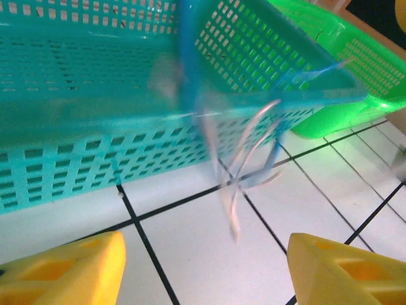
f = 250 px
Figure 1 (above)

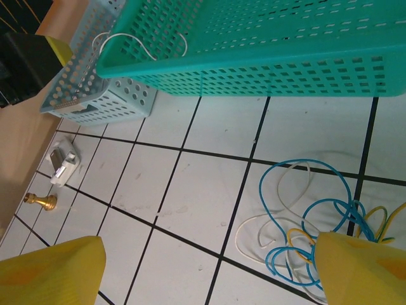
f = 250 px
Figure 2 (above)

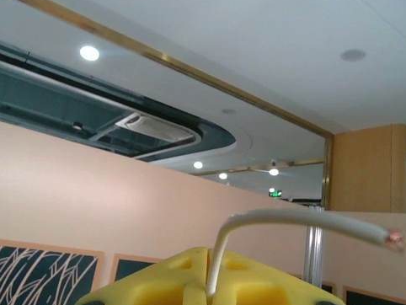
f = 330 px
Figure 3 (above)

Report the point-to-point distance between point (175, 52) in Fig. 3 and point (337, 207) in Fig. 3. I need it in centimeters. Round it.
214
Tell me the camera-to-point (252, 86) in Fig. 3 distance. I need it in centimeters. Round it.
270
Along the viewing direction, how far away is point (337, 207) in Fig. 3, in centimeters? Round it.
323
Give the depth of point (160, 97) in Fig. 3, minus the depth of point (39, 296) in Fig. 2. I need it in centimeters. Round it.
307
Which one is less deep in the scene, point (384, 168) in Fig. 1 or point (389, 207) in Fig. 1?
point (389, 207) in Fig. 1
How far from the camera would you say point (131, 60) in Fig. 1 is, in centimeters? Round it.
28
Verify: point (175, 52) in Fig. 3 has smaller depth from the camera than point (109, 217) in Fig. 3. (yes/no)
no
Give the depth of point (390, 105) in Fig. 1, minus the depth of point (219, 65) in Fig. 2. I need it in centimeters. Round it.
6
